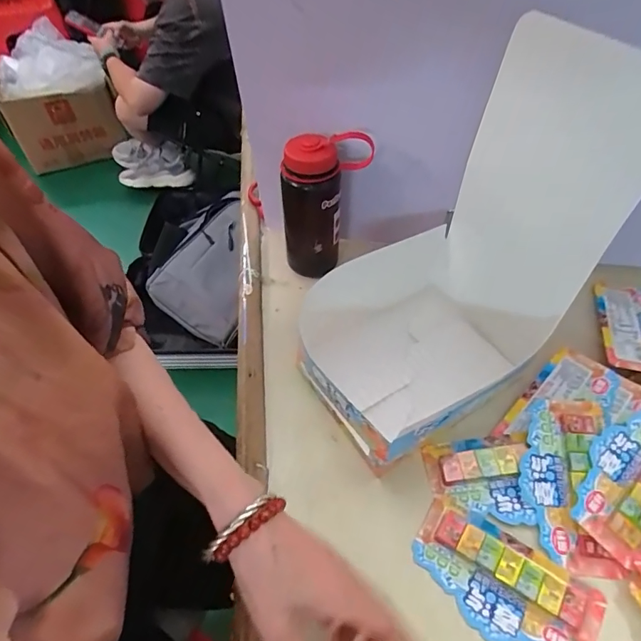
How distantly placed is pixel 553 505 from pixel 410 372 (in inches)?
7.06

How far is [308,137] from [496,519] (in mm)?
419

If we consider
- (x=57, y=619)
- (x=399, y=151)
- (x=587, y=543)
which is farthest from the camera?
(x=399, y=151)

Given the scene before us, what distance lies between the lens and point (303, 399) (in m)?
0.470

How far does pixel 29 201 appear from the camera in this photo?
0.248 metres

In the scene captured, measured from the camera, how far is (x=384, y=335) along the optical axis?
50.6cm

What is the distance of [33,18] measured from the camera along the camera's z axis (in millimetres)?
1812

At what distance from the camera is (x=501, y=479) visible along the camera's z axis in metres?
0.406

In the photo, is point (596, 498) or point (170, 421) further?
point (596, 498)

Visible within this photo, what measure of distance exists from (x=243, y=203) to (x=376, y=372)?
13.55 inches

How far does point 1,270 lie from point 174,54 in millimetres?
1406

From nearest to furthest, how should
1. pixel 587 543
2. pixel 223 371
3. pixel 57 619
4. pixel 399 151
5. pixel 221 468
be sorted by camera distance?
pixel 57 619
pixel 221 468
pixel 587 543
pixel 399 151
pixel 223 371

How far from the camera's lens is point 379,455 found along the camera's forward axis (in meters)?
0.389

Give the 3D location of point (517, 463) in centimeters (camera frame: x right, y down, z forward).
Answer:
(18.1, 13.1, 40.9)

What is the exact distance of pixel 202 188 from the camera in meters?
1.709

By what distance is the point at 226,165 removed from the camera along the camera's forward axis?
5.283ft

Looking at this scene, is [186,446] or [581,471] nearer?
[186,446]

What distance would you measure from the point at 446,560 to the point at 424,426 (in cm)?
11.7

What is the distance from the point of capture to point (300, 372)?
48.1 centimetres

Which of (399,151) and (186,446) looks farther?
(399,151)

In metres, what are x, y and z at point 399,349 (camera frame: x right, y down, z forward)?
(0.089, 0.032, 0.502)

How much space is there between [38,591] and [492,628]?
31.9 centimetres

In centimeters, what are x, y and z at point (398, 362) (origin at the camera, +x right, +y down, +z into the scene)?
(8.7, 4.7, 49.8)
